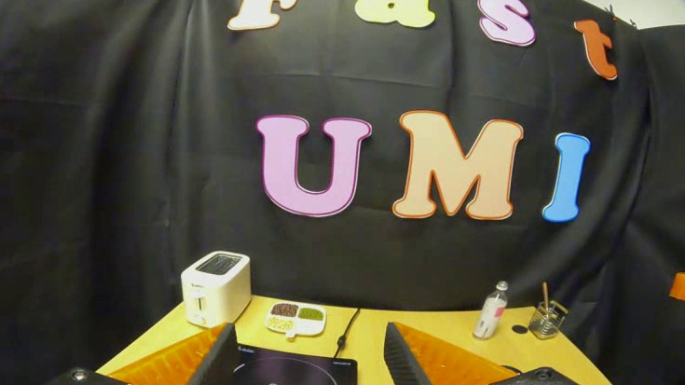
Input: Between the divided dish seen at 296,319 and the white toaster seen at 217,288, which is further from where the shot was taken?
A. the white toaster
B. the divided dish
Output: B. the divided dish
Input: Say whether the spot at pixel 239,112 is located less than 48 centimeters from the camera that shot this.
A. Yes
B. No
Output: B. No
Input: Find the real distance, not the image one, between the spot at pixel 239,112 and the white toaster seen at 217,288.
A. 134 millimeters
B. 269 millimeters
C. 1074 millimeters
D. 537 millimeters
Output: D. 537 millimeters
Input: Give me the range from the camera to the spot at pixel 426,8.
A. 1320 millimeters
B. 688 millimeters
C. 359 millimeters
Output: B. 688 millimeters
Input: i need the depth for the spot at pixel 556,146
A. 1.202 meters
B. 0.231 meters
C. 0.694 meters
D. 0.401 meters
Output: C. 0.694 meters
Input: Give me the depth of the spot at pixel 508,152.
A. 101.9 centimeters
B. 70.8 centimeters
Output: B. 70.8 centimeters
